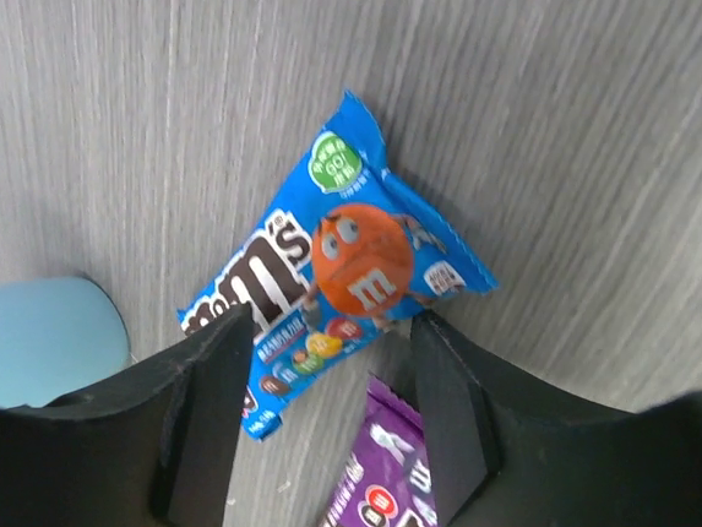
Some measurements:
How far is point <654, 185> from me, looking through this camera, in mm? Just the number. 108
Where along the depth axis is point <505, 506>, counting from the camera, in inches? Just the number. 2.7
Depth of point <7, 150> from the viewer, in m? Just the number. 0.246
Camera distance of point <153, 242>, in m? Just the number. 0.208
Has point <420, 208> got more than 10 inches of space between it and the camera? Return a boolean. false
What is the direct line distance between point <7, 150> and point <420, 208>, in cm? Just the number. 24.0
